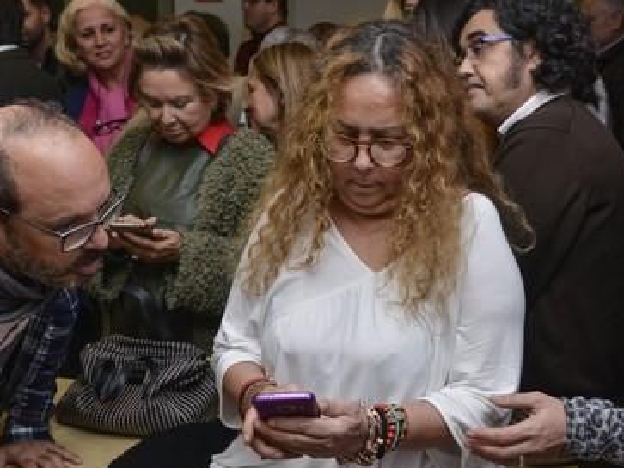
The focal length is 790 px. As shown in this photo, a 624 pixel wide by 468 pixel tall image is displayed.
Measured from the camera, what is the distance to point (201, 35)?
240 cm

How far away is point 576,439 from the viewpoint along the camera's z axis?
128 centimetres

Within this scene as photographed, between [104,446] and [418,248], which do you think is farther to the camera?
[104,446]

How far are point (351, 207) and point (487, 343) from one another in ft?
1.18

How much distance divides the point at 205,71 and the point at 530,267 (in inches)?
44.2

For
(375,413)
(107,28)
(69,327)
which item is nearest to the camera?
(375,413)

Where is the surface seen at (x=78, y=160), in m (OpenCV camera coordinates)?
(-0.41, -0.13, 1.41)

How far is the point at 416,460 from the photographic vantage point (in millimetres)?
1386

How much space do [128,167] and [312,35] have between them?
885 mm

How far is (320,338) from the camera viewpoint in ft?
4.55

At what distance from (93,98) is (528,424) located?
2.51 meters

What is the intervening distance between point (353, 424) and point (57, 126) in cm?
74

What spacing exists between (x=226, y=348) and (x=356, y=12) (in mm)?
6635

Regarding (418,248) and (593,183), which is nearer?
(418,248)

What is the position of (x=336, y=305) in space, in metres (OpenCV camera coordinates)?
(0.04, 0.13, 1.40)

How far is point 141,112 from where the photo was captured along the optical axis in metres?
2.52

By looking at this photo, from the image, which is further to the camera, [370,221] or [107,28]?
[107,28]

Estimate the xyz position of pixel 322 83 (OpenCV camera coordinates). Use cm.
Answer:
(2, -29, 152)

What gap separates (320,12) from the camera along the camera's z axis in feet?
25.4

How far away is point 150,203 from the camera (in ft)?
7.74

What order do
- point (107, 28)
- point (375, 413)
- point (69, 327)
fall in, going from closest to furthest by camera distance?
point (375, 413), point (69, 327), point (107, 28)

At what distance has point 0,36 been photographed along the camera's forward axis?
2.95 metres

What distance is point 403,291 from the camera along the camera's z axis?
4.52 feet
